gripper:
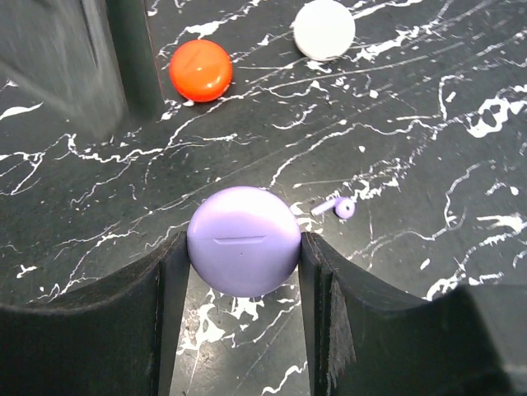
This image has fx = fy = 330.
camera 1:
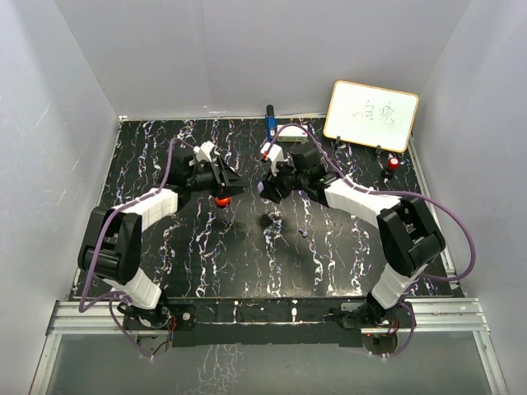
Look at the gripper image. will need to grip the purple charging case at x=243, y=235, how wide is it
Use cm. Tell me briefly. Maybe 4.7 centimetres.
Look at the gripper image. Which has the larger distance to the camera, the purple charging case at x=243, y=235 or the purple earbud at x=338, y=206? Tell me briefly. I'd go with the purple earbud.
